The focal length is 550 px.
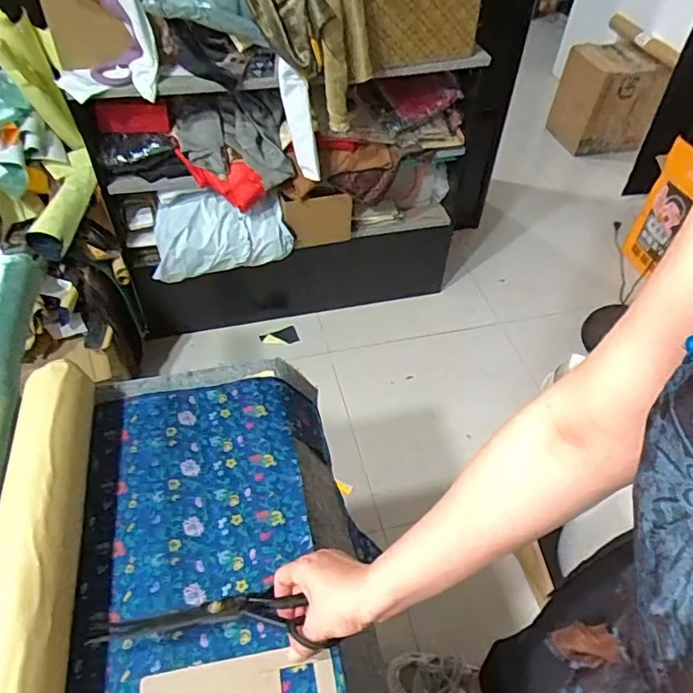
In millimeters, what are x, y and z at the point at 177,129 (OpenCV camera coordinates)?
(-424, -544, 1374)

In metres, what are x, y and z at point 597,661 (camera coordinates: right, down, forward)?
(0.183, 0.229, 0.399)

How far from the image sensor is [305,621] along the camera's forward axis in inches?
19.94

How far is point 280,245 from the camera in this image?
156.1 centimetres

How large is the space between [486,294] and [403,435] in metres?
0.712

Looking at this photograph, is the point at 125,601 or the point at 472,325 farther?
the point at 472,325

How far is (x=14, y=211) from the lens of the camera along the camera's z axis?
4.204 feet

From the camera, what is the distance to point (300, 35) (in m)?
1.153

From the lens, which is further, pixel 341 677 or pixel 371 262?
pixel 371 262

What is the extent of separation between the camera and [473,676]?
1079 millimetres

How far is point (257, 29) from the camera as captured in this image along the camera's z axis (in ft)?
3.905

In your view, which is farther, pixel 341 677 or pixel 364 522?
pixel 364 522

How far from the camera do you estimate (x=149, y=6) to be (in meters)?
1.157

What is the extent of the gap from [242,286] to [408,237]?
1.838 feet

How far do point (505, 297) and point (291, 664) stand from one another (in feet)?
5.492

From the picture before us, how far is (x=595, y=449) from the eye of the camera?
1.236ft

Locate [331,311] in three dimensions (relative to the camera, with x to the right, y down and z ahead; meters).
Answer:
(-0.051, -0.121, 1.897)

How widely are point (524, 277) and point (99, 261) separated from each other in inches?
58.19

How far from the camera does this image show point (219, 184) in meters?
1.425

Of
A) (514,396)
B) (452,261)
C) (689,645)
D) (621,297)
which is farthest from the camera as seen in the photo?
(452,261)

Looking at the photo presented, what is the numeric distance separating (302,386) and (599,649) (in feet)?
1.697

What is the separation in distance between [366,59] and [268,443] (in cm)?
100.3

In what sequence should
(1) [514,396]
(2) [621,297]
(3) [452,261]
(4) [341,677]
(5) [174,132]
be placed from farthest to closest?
(3) [452,261] > (2) [621,297] > (1) [514,396] > (5) [174,132] > (4) [341,677]
